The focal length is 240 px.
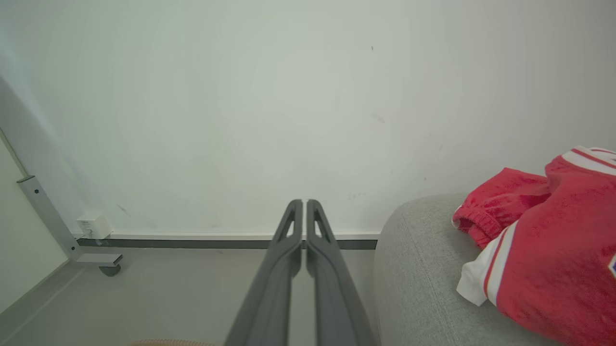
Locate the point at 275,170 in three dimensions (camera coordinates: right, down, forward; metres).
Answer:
(-0.096, -0.061, 0.694)

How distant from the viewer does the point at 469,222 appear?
0.936 feet

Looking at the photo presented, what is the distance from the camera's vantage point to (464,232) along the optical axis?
31.4 cm

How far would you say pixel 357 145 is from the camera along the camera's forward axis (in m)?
0.629

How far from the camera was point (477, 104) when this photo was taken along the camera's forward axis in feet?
1.785

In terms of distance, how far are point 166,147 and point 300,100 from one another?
1.415 ft

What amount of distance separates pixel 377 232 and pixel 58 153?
1101 millimetres

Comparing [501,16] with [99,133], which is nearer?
[501,16]

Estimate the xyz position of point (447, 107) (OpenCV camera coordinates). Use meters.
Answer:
(0.334, -0.200, 0.556)

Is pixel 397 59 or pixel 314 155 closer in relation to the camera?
pixel 397 59

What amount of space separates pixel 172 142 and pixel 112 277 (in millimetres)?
527

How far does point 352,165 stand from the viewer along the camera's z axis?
2.157 feet

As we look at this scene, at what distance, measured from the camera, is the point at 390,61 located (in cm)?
52.7

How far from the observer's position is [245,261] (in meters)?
0.802

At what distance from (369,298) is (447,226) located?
1.218 feet

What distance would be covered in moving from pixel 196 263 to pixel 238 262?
0.153 m

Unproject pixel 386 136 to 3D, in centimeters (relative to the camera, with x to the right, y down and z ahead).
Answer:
(20.3, -14.1, 60.8)

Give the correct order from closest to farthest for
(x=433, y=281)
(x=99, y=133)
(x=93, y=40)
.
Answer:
1. (x=433, y=281)
2. (x=93, y=40)
3. (x=99, y=133)

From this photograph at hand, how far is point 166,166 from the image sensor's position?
2.413 ft

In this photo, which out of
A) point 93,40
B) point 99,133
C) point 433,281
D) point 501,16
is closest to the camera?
point 433,281

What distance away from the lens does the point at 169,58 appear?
0.583m

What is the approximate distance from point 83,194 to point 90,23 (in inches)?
23.04

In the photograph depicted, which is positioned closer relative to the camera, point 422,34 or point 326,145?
point 422,34
